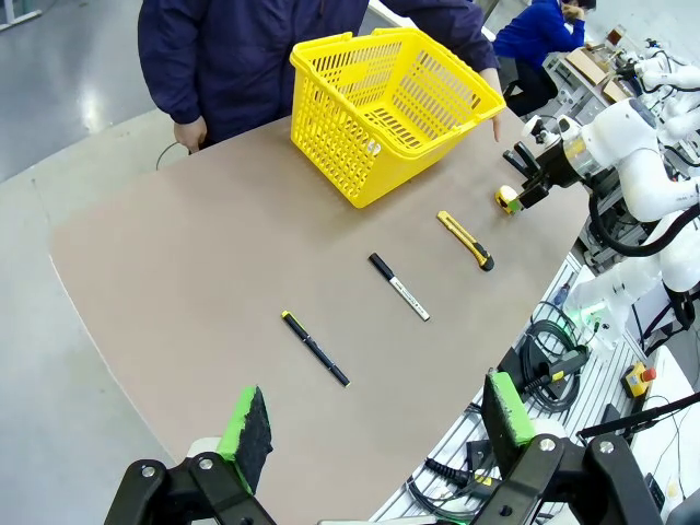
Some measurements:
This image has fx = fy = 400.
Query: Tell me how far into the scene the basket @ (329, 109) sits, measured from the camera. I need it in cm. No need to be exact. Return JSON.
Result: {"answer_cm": 55}
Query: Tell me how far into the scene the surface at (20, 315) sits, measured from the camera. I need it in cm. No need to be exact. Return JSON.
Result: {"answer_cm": 110}
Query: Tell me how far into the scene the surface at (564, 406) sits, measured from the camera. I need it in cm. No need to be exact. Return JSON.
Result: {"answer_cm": 80}
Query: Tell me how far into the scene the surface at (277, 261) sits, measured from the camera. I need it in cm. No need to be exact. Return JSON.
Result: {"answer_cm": 58}
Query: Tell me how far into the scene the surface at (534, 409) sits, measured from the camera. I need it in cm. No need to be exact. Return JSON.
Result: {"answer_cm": 78}
